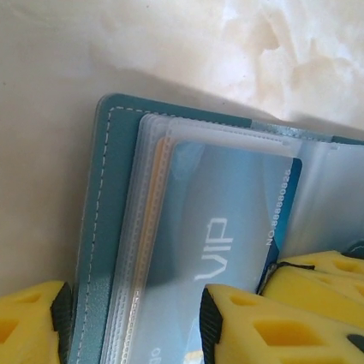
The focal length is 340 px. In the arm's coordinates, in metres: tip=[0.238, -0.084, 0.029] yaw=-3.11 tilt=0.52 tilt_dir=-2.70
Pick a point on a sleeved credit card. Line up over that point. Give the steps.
Sleeved credit card: at (225, 216)
Going straight down, the gripper lands at: (133, 295)
Gap right in the picture ~ 0.030 m
Gap up in the picture ~ 0.020 m
Picture right, in the arm's axes = (cos(yaw), sin(yaw)) = (cos(-3.11), sin(-3.11)) = (-1.000, -0.032)
Picture up, in the arm's axes = (-sin(yaw), cos(yaw)) = (0.032, -1.000)
Move = gap right * picture right + gap up * picture up = 0.030 * (-1.000, -0.032) + 0.020 * (0.032, -1.000) = (-0.029, -0.021) m
Goal = tip + move = (0.238, -0.084) + (-0.029, -0.021) = (0.209, -0.105) m
Length of the move = sqrt((-0.029)**2 + (-0.021)**2) = 0.036 m
Lined up before the move (within 0.02 m)? 0.036 >= 0.02, so no
